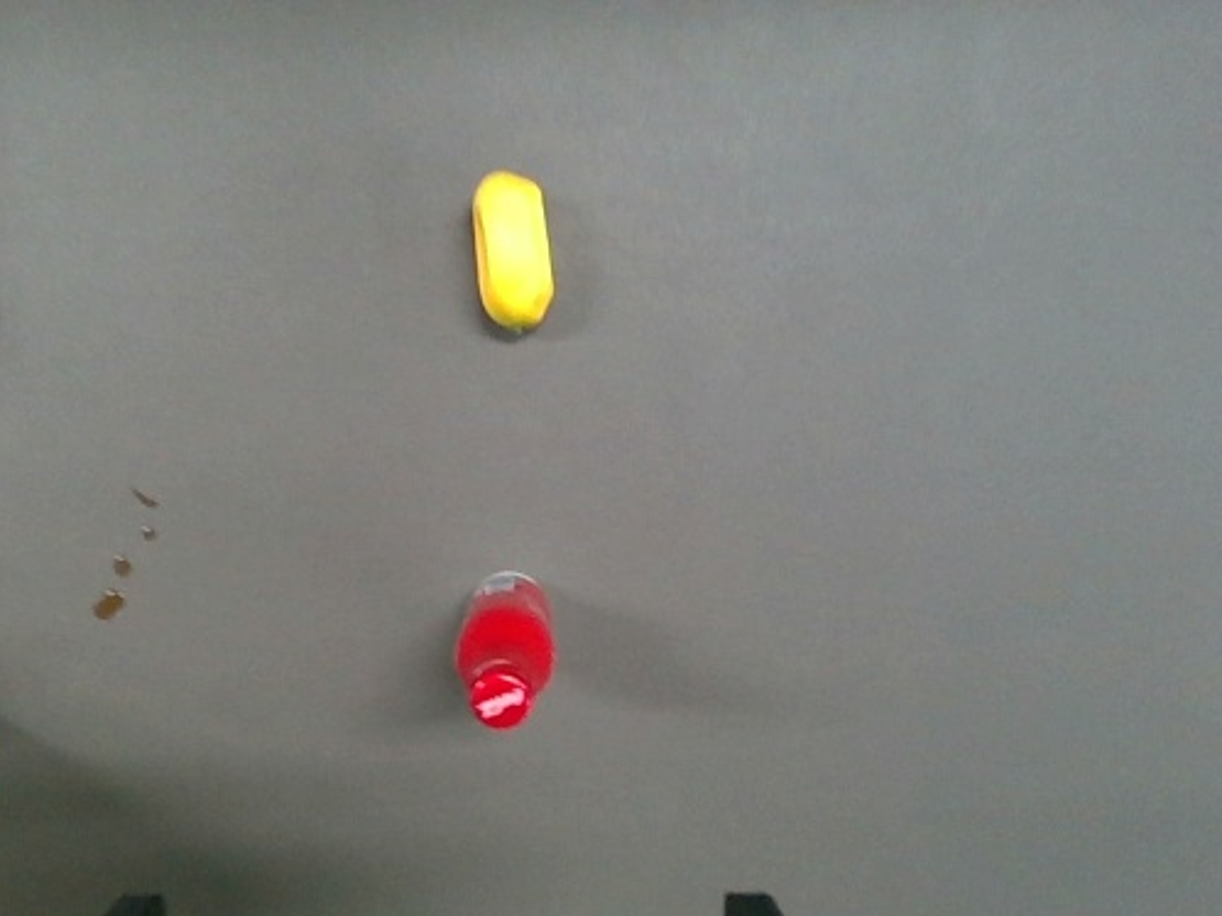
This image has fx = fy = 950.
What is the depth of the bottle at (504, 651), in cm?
47.5
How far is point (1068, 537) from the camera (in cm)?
59.0
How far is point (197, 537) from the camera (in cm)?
59.6
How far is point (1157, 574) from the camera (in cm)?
59.3
